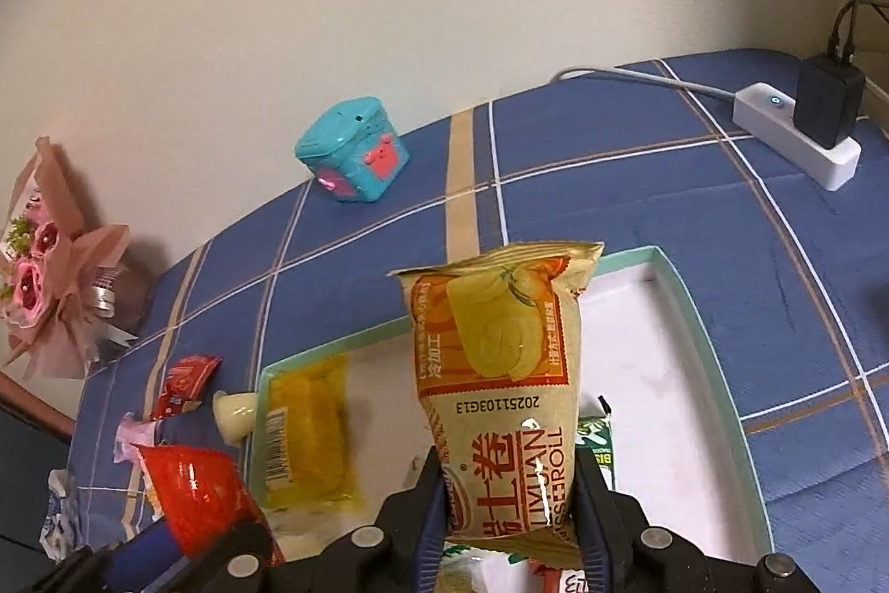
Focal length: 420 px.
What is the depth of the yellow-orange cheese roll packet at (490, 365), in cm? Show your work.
Actual span ≈ 8.1 cm
Edges: (477, 545), (499, 249)
Span in the image = √((499 - 477)² + (545 - 249)²) = 297 px
Distance = focal length · actual span / span in the image = 420 · 8.1 / 297 = 11.5 cm
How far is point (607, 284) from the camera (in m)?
0.250
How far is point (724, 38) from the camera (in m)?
0.341
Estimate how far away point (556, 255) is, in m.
0.114
